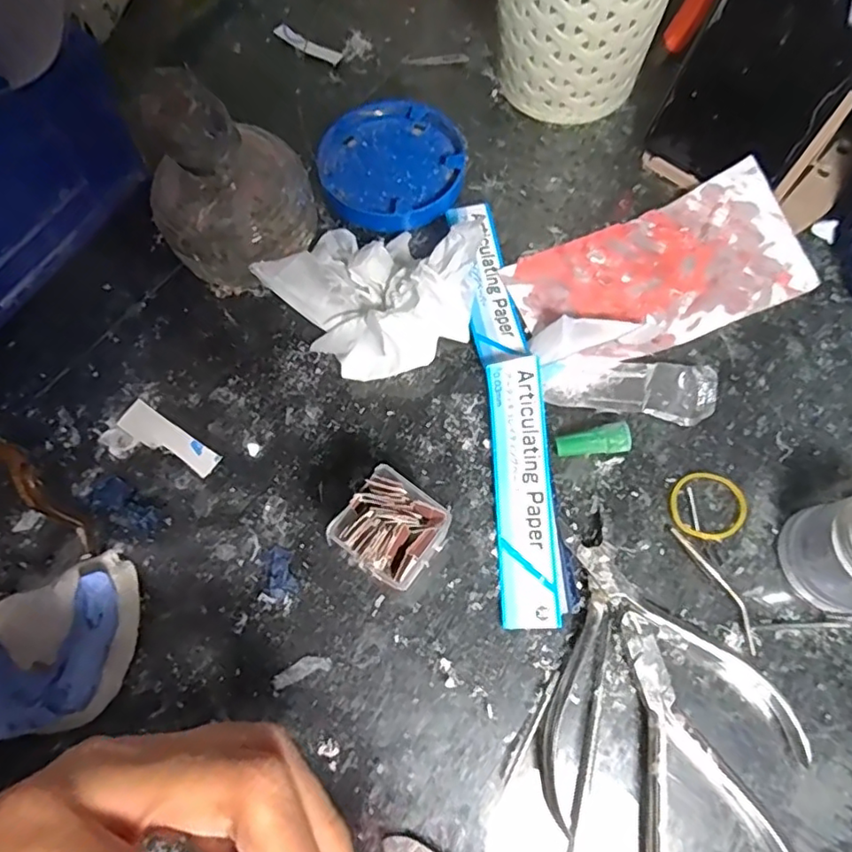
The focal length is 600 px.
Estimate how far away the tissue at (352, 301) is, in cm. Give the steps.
Edges: (250, 270), (475, 258)
Real span ≈ 11.0 cm
Span in pixels = √((475 - 250)² + (270 - 258)²) = 225 px
Depth = focal length · real span / span in pixels = 600 · 11.0 / 225 = 29.3 cm
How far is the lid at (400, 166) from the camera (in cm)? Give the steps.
Edges: (315, 164), (466, 164)
Real span ≈ 8.4 cm
Span in pixels = 466 - 315 = 151 px
Depth = focal length · real span / span in pixels = 600 · 8.4 / 151 = 33.4 cm
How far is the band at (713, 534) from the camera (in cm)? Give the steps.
Edges: (668, 506), (748, 506)
Real span ≈ 3.6 cm
Span in pixels = 748 - 668 = 80 px
Depth = focal length · real span / span in pixels = 600 · 3.6 / 80 = 27.0 cm
